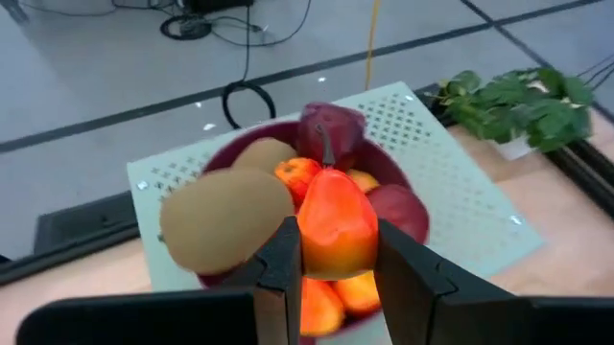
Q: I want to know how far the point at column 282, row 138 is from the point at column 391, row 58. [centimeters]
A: 201.1 centimeters.
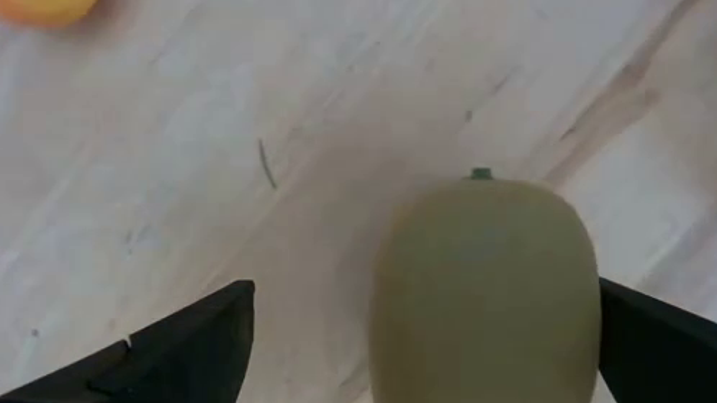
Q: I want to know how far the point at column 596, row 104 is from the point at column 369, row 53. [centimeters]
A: 6.6 centimeters.
